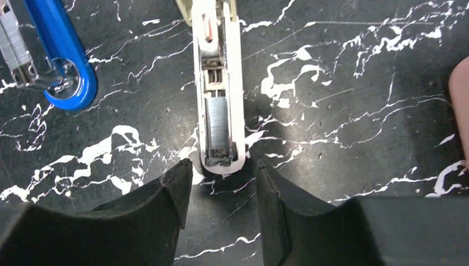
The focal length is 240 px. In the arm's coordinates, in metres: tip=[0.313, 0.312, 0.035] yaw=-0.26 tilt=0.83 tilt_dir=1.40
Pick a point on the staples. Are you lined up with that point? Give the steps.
Staples: pixel (217, 124)
Spot straight below the gripper: (222, 163)
Gap right in the image ≈ -0.002 m
Gap up in the image ≈ 0.024 m
Image right, in the arm's axes = (cos(yaw), sin(yaw)) = (cos(-0.26), sin(-0.26)) = (0.966, -0.257)
Image up, in the arm's axes = (-sin(yaw), cos(yaw)) = (0.257, 0.966)
Move = gap right × image right + gap up × image up = -0.002 × (0.966, -0.257) + 0.024 × (0.257, 0.966) = (0.004, 0.024) m
Goal = tip + move = (0.313, 0.312) + (0.004, 0.024) = (0.317, 0.336) m
Distance to move = √(0.004² + 0.024²) = 0.024 m
Lined up (within 0.02 m)? 0.024 ≥ 0.02, so no
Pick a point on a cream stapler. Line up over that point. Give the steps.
Cream stapler: pixel (236, 100)
Spot straight below the gripper: (222, 163)
Gap right in the image ≈ 0.009 m
Gap up in the image ≈ 0.040 m
Image right, in the arm's axes = (cos(yaw), sin(yaw)) = (cos(-0.26), sin(-0.26)) = (0.966, -0.257)
Image up, in the arm's axes = (-sin(yaw), cos(yaw)) = (0.257, 0.966)
Move = gap right × image right + gap up × image up = 0.009 × (0.966, -0.257) + 0.040 × (0.257, 0.966) = (0.019, 0.036) m
Goal = tip + move = (0.313, 0.312) + (0.019, 0.036) = (0.332, 0.348) m
Distance to move = √(0.019² + 0.036²) = 0.041 m
Lined up already (within 0.02 m)? 0.041 ≥ 0.02, so no
